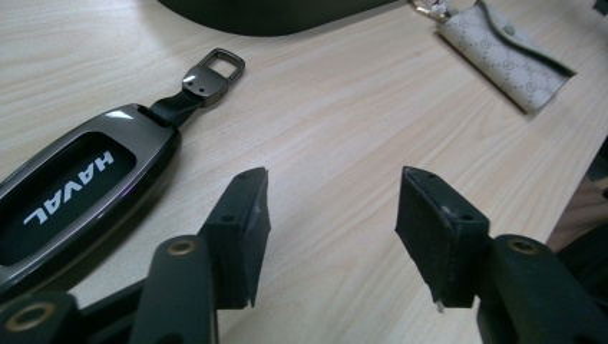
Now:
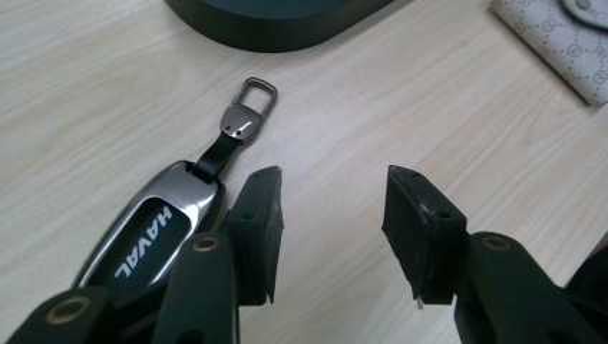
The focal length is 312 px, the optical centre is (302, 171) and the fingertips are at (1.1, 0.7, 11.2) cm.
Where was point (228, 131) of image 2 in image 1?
[190, 87]
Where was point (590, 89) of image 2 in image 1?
[524, 97]
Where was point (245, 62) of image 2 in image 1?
[213, 39]
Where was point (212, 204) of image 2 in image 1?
[166, 147]
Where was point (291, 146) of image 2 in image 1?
[257, 115]
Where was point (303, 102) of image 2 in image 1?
[270, 78]
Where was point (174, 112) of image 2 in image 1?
[131, 69]
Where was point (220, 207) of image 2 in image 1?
[174, 153]
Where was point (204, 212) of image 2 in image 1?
[155, 154]
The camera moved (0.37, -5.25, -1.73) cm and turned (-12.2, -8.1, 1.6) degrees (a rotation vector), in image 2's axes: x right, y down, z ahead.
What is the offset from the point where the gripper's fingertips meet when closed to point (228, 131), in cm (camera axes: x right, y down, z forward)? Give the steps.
In image 1: (190, 87)
Lens distortion: small
With the camera's turn undone = (190, 87) rotated by (12.2, 8.1, -1.6) degrees = (227, 18)
Disparity in y = 18 - 131 = -113 px
Pixels from centre = 18 - 171 = -153 px
Depth = (focal length * move down - pixels from centre * move ahead) / disparity = (312 * (-5.25) - (-153) * (-1.73)) / (-113) = (-1638 - 264.69) / (-113) = -1902.69 / (-113) = 16.8 cm
Right of the camera = (x - centre x) * depth / focal length = (228 - 302) * 16.8 / 312 = -4.0 cm
Down from the camera = (y - centre y) * depth / focal length = (131 - 171) * 16.8 / 312 = -2.2 cm
Offset = (right, down, depth) - fingertips = (-4.0, -2.2, 16.8) - (1.1, 0.7, 11.2) = (-5.1, -2.9, 5.6) cm
Between the fingers? no
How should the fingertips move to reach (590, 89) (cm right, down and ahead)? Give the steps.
In image 1: (524, 97)
Lens distortion: small
With the camera's turn undone = (524, 97) rotated by (12.2, 8.1, -1.6) degrees = (620, -2)
Disparity in y = -2 - 89 = -91 px
Pixels from centre = -2 - 171 = -173 px
Depth = (focal length * move down - pixels from centre * move ahead) / disparity = (312 * (-5.25) - (-173) * (-1.73)) / (-91) = (-1638 - 299.29) / (-91) = -1937.29 / (-91) = 21.3 cm
Right of the camera: about 19.9 cm
Down from the camera: about -5.7 cm
Offset = (right, down, depth) - fingertips = (19.9, -5.7, 21.3) - (1.1, 0.7, 11.2) = (18.8, -6.4, 10.1) cm
Between the fingers? no
